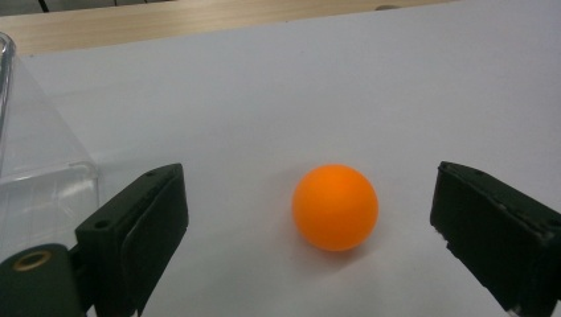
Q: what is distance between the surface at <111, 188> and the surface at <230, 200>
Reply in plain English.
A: Straight-line distance, the surface at <111, 188> to the surface at <230, 200>: 6.2 cm.
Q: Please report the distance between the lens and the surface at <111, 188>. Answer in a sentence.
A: Seen from the camera, the surface at <111, 188> lies at a depth of 14.9 cm.
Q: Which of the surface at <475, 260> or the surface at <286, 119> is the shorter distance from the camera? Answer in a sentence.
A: Comparing the surface at <475, 260> and the surface at <286, 119>, the smaller distance from the camera belongs to the surface at <475, 260>.
